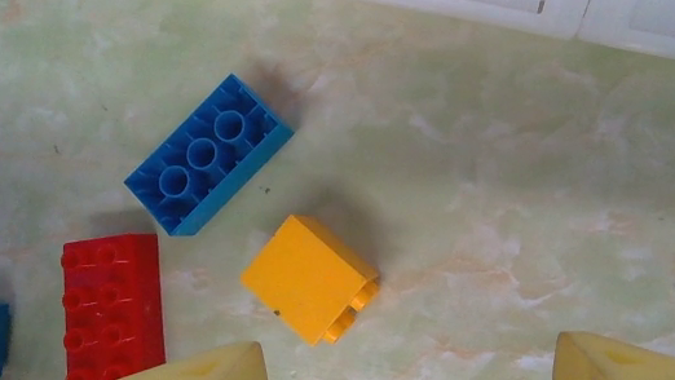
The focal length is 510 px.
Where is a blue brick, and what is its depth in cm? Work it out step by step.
Location: (208, 172)
Edges: (151, 215), (263, 103)
Apparent span = √((263 - 151)² + (215 - 103)²) = 158 px
Actual span ≈ 6.5 cm
Distance from the camera = focal length × actual span / apparent span = 510 × 6.5 / 158 = 21.0 cm
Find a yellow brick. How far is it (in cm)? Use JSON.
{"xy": [309, 277], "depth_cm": 18.6}
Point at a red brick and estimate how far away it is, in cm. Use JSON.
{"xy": [111, 308], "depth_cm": 20.5}
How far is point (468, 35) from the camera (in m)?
0.225
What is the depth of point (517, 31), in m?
0.223
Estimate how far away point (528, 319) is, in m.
0.206
